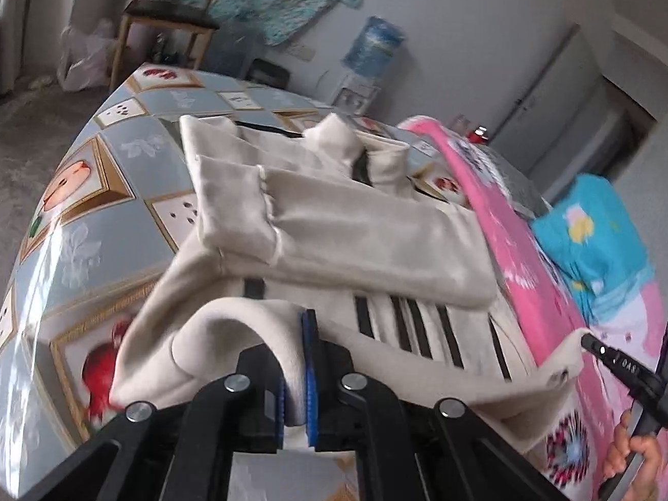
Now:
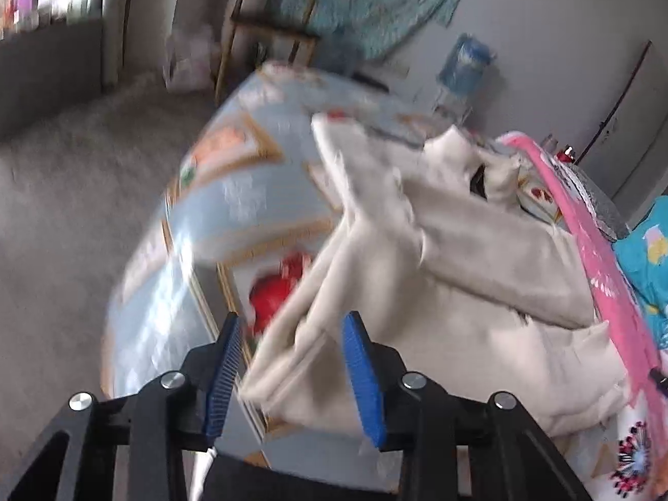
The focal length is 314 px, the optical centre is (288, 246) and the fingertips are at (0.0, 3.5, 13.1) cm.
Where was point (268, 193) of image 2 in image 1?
[103, 245]
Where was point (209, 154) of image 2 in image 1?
[56, 197]
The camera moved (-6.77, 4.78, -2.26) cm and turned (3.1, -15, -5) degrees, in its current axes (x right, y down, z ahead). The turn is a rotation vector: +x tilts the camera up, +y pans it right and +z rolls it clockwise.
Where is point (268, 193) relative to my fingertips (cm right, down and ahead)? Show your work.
Same point in image 1: (103, 245)
Lens distortion: too large to triangulate
Depth ≈ 27.2 cm
Right of the camera = (x - centre x) · depth / focal length = (268 - 288) · 27.2 / 314 = -1.7 cm
Down from the camera = (y - centre y) · depth / focal length = (193 - 246) · 27.2 / 314 = -4.6 cm
Offset = (right, down, depth) - fingertips = (-1.7, -4.6, 27.2) - (0.0, 3.5, 13.1) = (-1.7, -8.1, 14.1) cm
Between the fingers? no
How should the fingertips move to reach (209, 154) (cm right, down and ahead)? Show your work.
Same point in image 1: (56, 197)
Lens distortion: too large to triangulate
Depth ≈ 31.8 cm
Right of the camera ≈ -8.4 cm
Down from the camera ≈ -9.8 cm
Offset = (right, down, depth) - fingertips = (-8.4, -9.8, 31.8) - (0.0, 3.5, 13.1) = (-8.4, -13.3, 18.7) cm
Between the fingers? no
